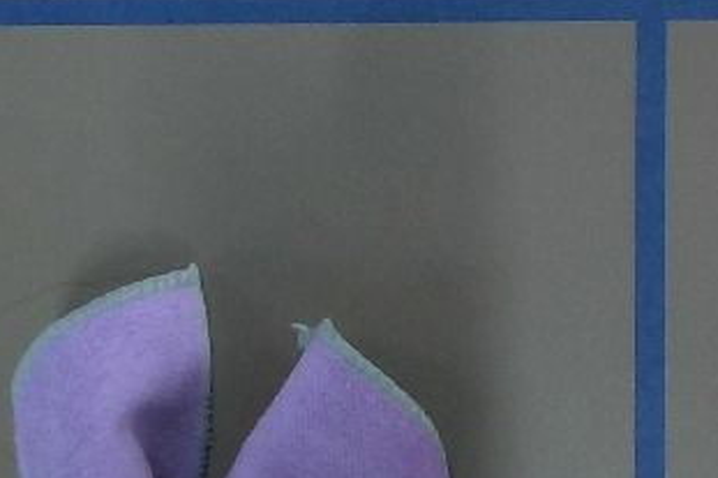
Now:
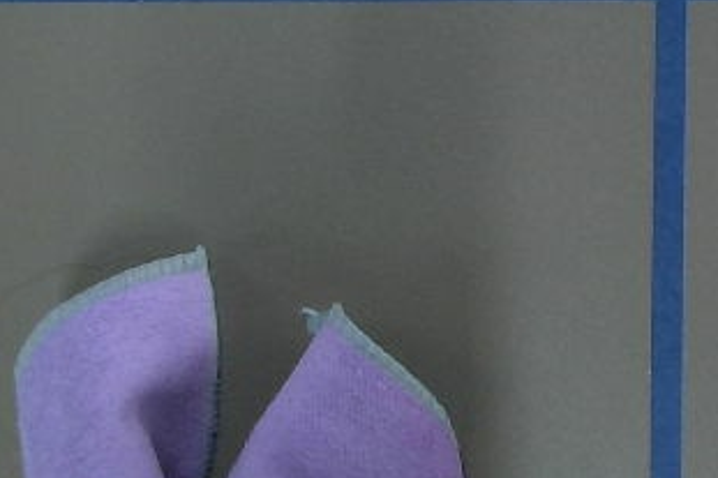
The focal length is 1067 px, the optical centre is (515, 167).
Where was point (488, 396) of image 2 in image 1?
[475, 408]
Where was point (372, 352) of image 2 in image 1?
[361, 365]
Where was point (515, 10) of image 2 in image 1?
[500, 31]
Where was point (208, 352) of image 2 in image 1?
[201, 366]
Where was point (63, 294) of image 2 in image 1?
[59, 311]
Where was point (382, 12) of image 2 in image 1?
[370, 34]
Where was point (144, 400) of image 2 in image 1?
[138, 414]
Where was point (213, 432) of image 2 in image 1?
[206, 446]
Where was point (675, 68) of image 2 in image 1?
[656, 86]
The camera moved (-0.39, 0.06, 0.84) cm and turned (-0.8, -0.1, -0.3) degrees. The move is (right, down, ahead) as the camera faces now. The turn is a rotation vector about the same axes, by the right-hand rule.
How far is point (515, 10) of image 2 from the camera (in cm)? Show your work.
In image 1: (500, 31)
Lens distortion: small
Corrected for the turn = (500, 31) rotated by (0.8, 0.1, 0.3) degrees = (503, 16)
Disparity in x = 503 - 515 = -12 px
Pixels from centre = 503 - 515 = -12 px
Depth = (focal length · move right - pixels from centre · move ahead) / disparity = (1067 · (-0.39) - (-12) · 0.84) / (-12) = (-416.13 - (-10.08)) / (-12) = -406.05 / (-12) = 33.8 cm
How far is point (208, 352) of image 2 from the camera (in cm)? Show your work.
In image 1: (201, 366)
Lens distortion: small
Corrected for the turn = (201, 366) rotated by (0.8, 0.1, 0.3) degrees = (203, 349)
Disparity in x = 203 - 208 = -5 px, too small to triangulate
Estimated depth ≈ 34.3 cm
